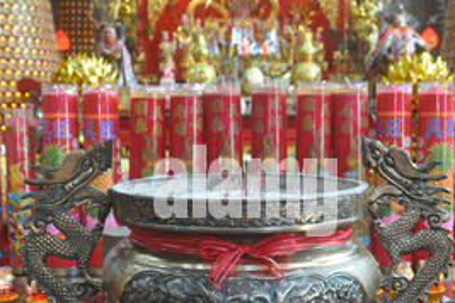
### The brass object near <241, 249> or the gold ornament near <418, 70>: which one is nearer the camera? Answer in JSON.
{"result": "brass object"}

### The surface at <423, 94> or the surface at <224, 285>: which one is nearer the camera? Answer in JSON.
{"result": "surface at <224, 285>"}

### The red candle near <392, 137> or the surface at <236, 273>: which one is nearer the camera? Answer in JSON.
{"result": "surface at <236, 273>"}

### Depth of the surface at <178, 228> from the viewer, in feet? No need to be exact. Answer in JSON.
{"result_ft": 4}

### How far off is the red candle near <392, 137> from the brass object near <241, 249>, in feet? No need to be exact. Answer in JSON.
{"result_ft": 2}

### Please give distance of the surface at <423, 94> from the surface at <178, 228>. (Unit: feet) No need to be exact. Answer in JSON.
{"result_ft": 2}

